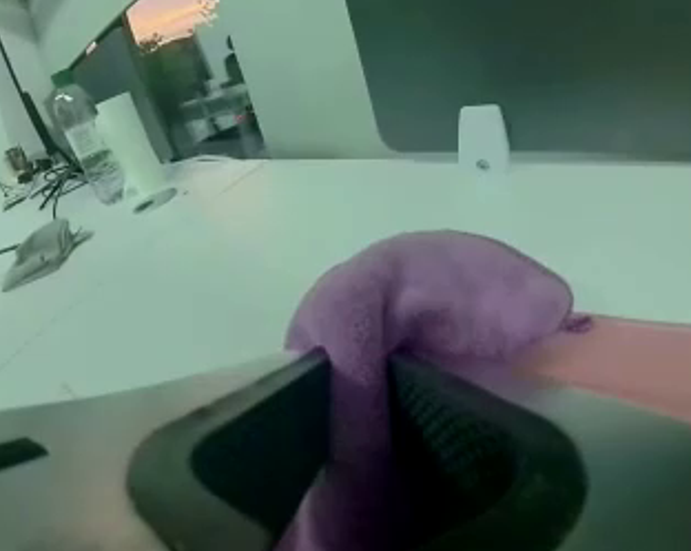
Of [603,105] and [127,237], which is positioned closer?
[603,105]

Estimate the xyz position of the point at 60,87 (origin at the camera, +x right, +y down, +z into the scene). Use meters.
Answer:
(-0.428, -0.242, 0.359)

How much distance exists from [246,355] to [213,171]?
1.161 ft

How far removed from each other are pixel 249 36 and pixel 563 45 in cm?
65.2

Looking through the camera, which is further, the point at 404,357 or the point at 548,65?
the point at 548,65

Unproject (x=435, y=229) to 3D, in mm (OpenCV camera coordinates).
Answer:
(61, -30, 221)

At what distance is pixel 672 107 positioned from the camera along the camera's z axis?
5.75 inches

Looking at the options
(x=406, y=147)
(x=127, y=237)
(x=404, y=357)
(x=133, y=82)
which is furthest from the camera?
(x=133, y=82)

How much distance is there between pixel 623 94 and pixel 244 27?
0.702 meters

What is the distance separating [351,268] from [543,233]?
134 mm

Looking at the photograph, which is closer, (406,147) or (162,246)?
(406,147)

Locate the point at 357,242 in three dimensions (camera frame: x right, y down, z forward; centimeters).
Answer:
(0.8, -2.3, 23.4)

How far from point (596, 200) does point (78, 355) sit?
37.9 centimetres

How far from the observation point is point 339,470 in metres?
0.119

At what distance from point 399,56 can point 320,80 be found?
1.358 feet

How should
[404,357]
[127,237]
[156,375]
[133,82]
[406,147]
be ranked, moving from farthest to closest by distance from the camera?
[133,82] > [127,237] > [406,147] > [156,375] > [404,357]

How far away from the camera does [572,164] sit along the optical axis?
0.725 ft

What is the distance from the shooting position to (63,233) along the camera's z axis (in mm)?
364

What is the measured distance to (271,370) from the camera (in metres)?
0.100

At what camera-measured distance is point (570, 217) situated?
185 millimetres

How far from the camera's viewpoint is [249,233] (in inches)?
11.32

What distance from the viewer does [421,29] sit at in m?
0.195

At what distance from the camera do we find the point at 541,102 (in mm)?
193
